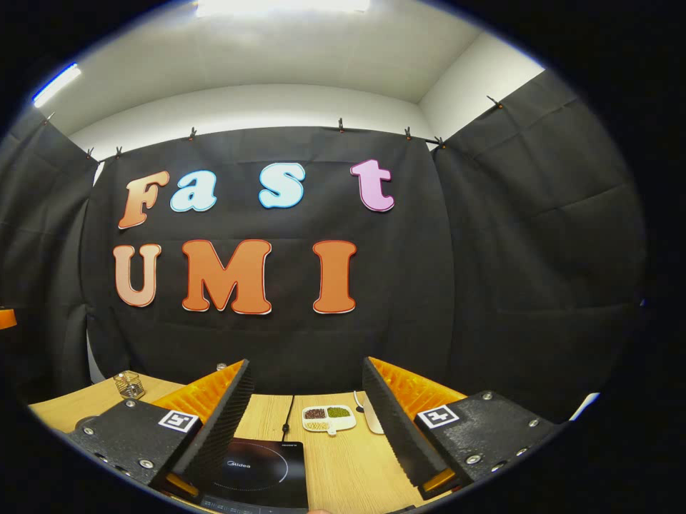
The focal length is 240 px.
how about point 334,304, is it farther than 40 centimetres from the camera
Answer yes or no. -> yes
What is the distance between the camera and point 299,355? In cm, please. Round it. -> Point 299,355 sits about 79 centimetres away.
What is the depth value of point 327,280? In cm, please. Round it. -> The camera is 86 centimetres from point 327,280.
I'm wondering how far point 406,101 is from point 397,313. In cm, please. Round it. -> Estimated: 215 centimetres.
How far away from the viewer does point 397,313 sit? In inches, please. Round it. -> It's 35 inches away.
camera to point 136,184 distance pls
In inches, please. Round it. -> 29 inches.
